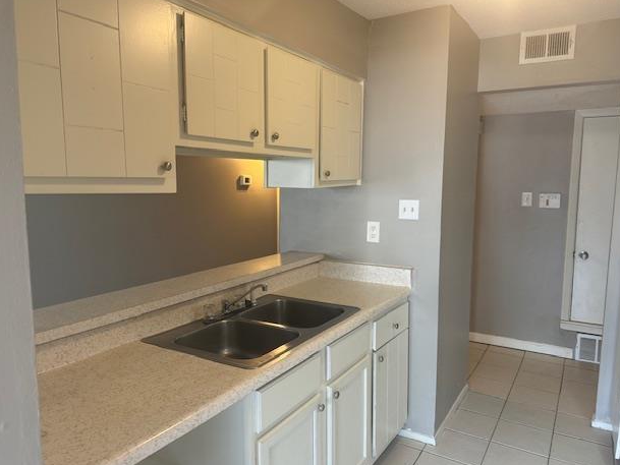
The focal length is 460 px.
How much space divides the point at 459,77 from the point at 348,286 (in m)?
1.33

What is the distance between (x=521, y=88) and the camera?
111 inches

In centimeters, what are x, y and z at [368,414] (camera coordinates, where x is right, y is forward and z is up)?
(27, 214, -85)

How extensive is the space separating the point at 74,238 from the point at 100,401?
219 centimetres

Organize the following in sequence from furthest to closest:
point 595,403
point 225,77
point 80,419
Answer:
1. point 595,403
2. point 225,77
3. point 80,419

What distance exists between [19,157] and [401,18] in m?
2.34

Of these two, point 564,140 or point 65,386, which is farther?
point 564,140

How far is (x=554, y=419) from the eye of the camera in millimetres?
2861

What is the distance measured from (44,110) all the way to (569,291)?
383 cm

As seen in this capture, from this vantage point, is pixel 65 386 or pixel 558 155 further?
pixel 558 155

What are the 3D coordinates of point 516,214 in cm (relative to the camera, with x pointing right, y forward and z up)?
(174, 389, 15)

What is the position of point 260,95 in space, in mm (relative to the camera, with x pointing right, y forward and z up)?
(-199, 1834, 549)

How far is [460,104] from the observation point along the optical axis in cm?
266

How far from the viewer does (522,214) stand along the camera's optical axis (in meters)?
3.86

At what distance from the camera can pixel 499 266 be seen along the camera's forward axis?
3998 mm

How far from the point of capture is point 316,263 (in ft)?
9.03

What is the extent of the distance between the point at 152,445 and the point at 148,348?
1.91 feet

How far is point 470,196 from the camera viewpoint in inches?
117

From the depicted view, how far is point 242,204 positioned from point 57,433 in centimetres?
323

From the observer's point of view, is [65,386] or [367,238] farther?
[367,238]

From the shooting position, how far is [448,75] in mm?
2423

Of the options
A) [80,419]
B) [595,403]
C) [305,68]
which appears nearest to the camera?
[80,419]

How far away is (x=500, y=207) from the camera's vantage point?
3.95 meters
